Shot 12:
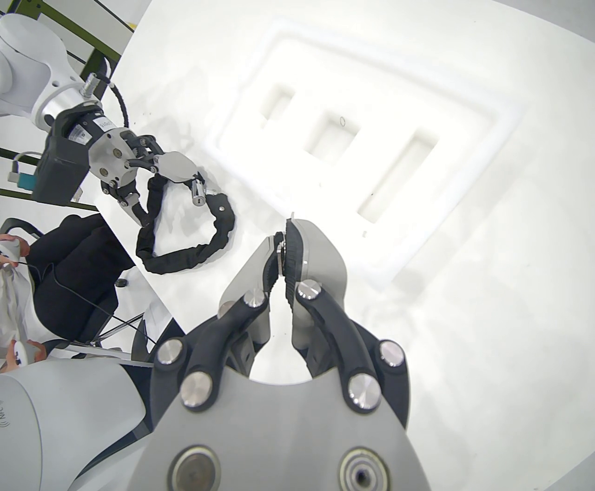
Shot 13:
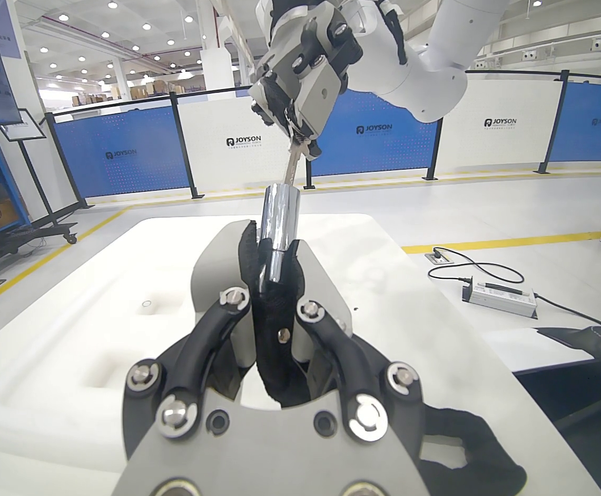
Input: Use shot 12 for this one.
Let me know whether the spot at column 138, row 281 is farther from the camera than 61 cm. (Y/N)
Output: Y.
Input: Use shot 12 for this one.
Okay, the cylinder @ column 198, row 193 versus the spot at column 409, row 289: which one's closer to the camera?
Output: That's the spot at column 409, row 289.
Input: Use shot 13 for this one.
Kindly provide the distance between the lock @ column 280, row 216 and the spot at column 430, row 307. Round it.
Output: Best guess: 29 cm.
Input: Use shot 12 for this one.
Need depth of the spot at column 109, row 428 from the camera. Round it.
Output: Somewhere near 34 cm.
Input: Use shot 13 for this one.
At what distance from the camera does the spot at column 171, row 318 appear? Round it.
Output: 26 cm from the camera.
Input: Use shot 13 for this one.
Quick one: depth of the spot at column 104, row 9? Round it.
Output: Looks like 330 cm.
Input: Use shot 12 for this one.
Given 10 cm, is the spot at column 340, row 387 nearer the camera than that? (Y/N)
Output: Y.
